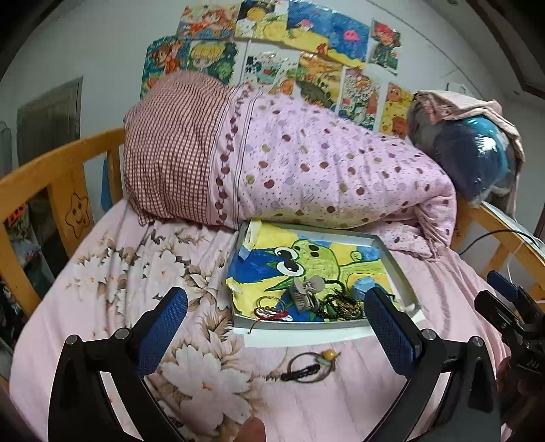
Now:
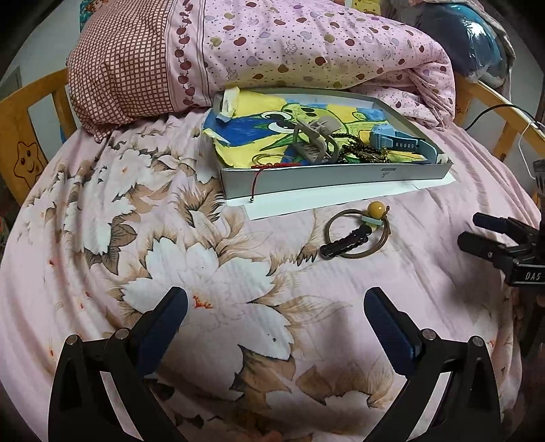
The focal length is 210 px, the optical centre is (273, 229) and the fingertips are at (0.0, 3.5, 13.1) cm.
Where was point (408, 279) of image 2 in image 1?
[336, 403]
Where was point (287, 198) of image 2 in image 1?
[273, 335]
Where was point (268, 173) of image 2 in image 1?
[262, 323]
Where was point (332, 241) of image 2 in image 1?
[291, 371]
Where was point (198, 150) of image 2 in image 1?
[221, 281]
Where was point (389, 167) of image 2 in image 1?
[352, 323]
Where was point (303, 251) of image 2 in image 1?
[271, 373]
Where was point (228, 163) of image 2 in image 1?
[238, 308]
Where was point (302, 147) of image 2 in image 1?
[296, 293]
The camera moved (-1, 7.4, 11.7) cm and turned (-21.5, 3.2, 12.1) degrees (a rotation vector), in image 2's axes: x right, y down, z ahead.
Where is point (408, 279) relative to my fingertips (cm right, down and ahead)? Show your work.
Match in image 1: (336, 403)
Lens distortion: too large to triangulate
Estimated depth ≈ 15.0 cm
Right of the camera ≈ 11.6 cm
Down from the camera ≈ 4.4 cm
From the fingertips = (right, down, depth) - fingertips = (11.6, 4.4, 15.0) - (0.0, 3.5, 13.1) = (11.6, 0.9, 1.9) cm
Would closing now pinch that exact spot? no
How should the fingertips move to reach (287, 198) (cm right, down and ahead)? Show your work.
Match in image 1: (273, 335)
Lens distortion: too large to triangulate
Estimated depth ≈ 20.4 cm
Right of the camera = (x - centre x) × depth / focal length = (287 - 273) × 20.4 / 210 = 1.4 cm
Down from the camera = (y - centre y) × depth / focal length = (198 - 229) × 20.4 / 210 = -3.0 cm
From the fingertips = (right, down, depth) - fingertips = (1.4, -3.0, 20.4) - (0.0, 3.5, 13.1) = (1.4, -6.5, 7.3) cm
Would closing now pinch that exact spot? no
